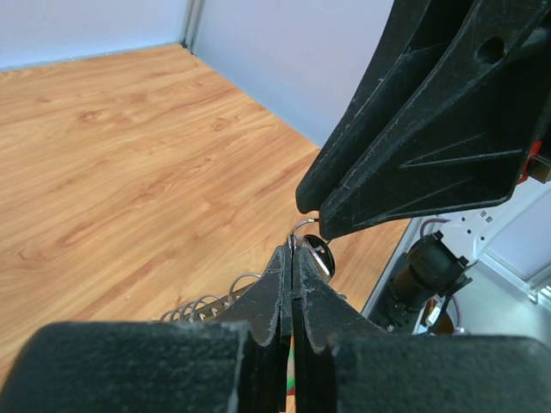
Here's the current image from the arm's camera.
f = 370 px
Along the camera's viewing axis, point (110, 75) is 0.749 m out.
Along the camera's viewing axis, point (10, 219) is 0.469 m out.
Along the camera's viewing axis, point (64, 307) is 0.421 m out.
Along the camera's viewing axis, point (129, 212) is 0.541 m out.
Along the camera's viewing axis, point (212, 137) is 0.732 m out.
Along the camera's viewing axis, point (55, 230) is 0.480 m out.
